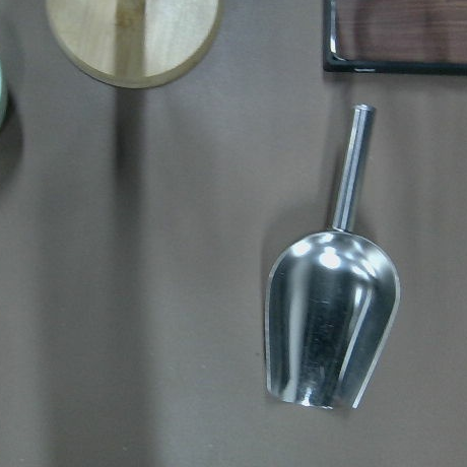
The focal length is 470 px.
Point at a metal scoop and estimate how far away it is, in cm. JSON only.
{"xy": [332, 296], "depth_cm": 35.5}
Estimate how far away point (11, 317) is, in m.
0.39
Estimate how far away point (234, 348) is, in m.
0.39
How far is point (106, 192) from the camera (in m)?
0.40
